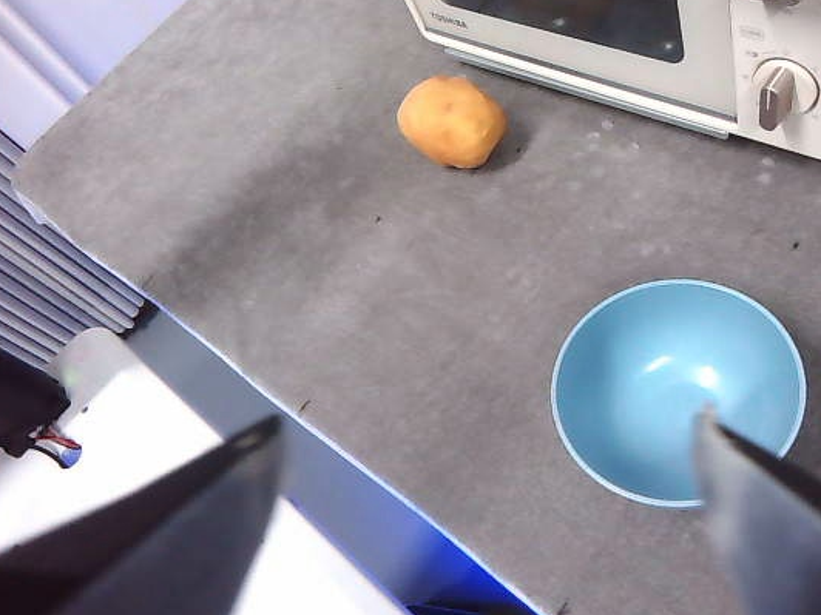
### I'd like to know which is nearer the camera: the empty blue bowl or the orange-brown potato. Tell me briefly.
The empty blue bowl is nearer the lens.

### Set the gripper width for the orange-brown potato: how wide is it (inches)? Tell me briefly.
About 3.2 in.

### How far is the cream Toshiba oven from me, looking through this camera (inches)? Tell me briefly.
Roughly 16.2 in.

